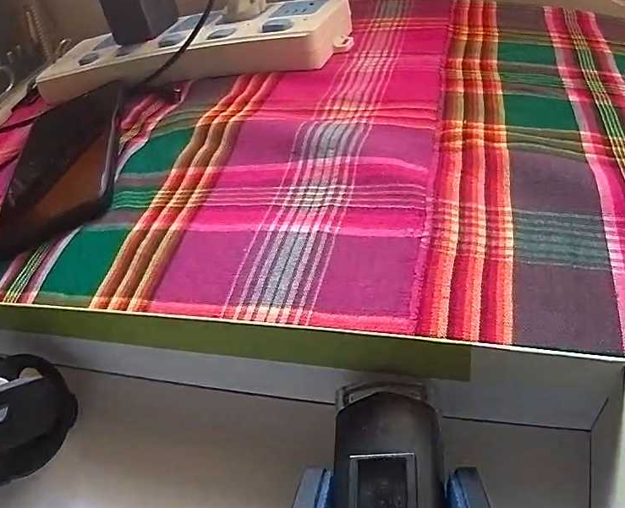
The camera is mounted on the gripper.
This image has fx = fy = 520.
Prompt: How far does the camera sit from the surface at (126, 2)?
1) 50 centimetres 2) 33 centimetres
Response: 2

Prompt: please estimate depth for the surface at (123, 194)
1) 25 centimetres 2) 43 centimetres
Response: 1

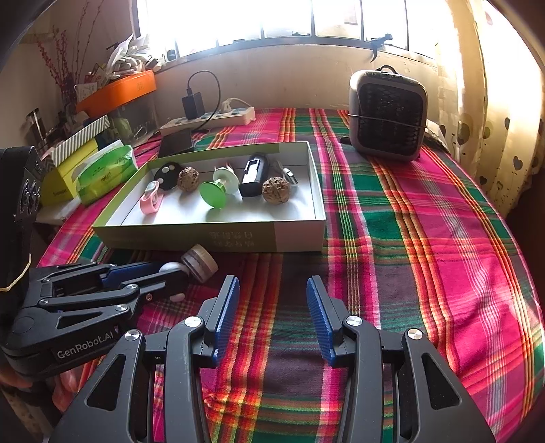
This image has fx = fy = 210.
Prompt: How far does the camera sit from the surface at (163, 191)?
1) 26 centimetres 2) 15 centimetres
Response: 1

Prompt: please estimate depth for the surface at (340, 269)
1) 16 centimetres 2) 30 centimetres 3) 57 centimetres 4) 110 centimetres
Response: 1

